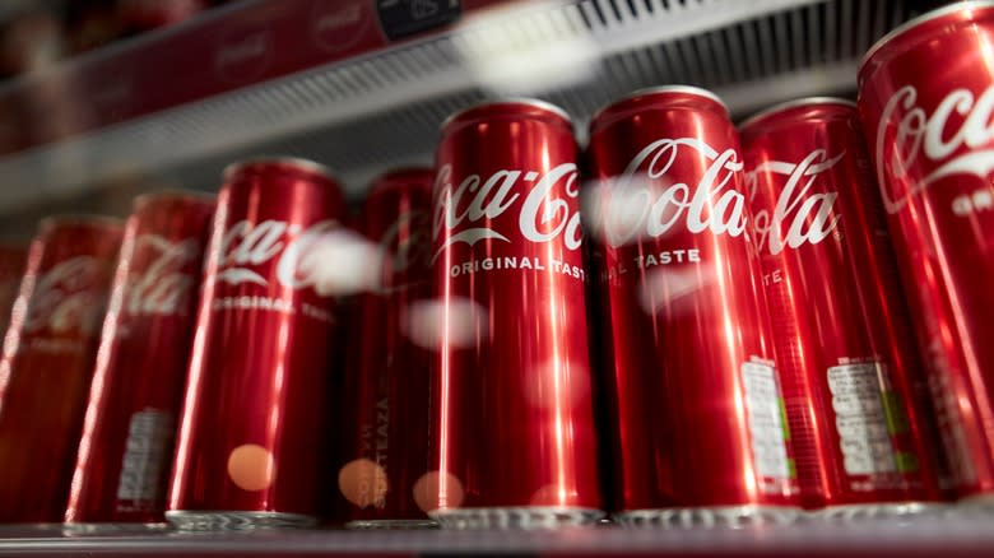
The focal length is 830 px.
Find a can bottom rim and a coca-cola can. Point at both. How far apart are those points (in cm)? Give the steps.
Can bottom rim: pixel (710, 517), depth ≈ 25.5 cm
Coca-cola can: pixel (684, 319), depth ≈ 27.6 cm
Offset across the image ≈ 6.0 cm
Depth offset = 27.6 - 25.5 = 2.1 cm
Distance = √(offset across the image² + depth offset²) = √(6.0² + 2.1²) = 6.4 cm
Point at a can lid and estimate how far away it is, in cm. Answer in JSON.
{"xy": [662, 89], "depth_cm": 30.6}
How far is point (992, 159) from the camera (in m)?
0.25
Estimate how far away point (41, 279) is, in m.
0.41
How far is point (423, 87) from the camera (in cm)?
39.8
